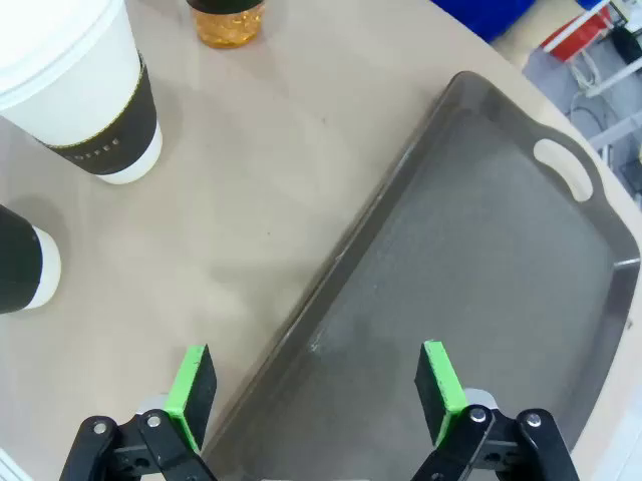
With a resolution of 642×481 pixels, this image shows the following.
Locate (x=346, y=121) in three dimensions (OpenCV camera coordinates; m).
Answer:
(0.020, -0.101, 0.273)

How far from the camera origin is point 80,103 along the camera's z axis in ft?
0.398

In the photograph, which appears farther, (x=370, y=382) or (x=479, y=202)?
(x=479, y=202)

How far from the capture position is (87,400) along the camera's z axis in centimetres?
21.2

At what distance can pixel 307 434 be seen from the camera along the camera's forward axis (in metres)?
0.233

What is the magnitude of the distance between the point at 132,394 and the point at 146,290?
76 millimetres

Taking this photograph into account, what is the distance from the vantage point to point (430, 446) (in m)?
0.248

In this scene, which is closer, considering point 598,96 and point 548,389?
point 548,389

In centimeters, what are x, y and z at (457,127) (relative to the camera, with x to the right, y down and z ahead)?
(11.8, -10.6, 28.8)

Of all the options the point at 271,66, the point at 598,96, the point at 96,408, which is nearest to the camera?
the point at 96,408

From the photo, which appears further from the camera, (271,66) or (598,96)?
(598,96)

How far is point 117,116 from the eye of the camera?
155mm

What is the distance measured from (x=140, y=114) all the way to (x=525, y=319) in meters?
0.324

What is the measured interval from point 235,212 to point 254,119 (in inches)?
2.91

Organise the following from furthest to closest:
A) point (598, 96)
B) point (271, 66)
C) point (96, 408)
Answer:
point (598, 96), point (271, 66), point (96, 408)

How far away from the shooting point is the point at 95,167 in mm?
189

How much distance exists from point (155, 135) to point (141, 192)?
1.71 inches

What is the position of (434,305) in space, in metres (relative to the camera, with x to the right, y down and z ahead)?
(0.085, 0.041, 0.262)

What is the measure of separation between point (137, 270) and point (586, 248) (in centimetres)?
40.3

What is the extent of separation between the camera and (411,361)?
0.254 m

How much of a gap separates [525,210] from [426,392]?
239 millimetres

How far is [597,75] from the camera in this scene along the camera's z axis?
158.2 centimetres

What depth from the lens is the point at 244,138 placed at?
25.6 cm
